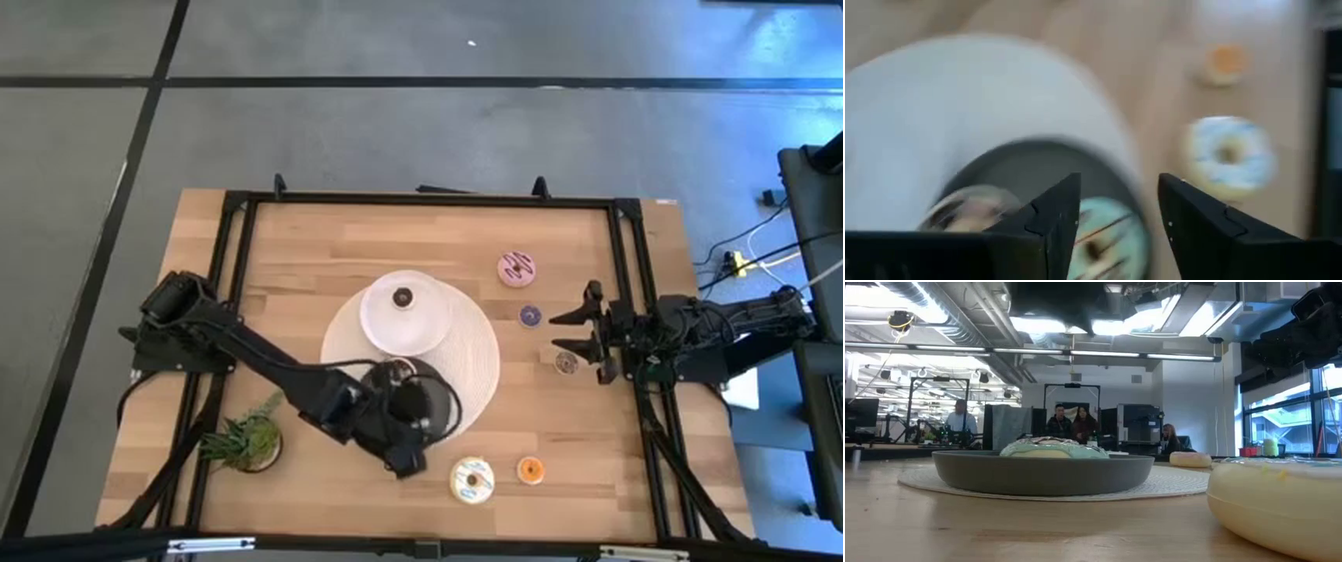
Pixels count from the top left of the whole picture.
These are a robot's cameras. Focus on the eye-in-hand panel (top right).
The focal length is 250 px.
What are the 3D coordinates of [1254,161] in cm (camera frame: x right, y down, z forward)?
(14.2, 1.6, 22.5)

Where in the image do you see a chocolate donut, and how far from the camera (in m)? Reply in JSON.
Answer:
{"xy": [962, 214], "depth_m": 0.186}

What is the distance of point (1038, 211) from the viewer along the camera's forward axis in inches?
2.78

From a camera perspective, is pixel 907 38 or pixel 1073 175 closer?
pixel 1073 175

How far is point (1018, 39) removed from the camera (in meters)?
0.29

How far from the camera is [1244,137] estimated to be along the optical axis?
23.4cm

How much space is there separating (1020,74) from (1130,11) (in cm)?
15.8

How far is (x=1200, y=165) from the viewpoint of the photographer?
22.5cm

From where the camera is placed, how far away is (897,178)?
0.23 metres

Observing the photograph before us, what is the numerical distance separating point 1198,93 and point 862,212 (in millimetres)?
340

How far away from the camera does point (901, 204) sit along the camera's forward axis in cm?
21.7

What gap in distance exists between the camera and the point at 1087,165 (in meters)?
0.23

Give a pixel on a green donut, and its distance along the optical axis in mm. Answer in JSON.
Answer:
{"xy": [1105, 242], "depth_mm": 183}

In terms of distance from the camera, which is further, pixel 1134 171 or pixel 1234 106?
pixel 1234 106

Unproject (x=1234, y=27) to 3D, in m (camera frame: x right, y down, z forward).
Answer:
(0.172, -0.144, 0.309)

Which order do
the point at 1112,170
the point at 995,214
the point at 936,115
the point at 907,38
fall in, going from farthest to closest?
the point at 907,38, the point at 936,115, the point at 1112,170, the point at 995,214

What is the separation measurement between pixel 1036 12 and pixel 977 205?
23.5cm

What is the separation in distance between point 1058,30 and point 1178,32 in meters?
0.14

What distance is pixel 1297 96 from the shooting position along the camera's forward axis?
27.9cm
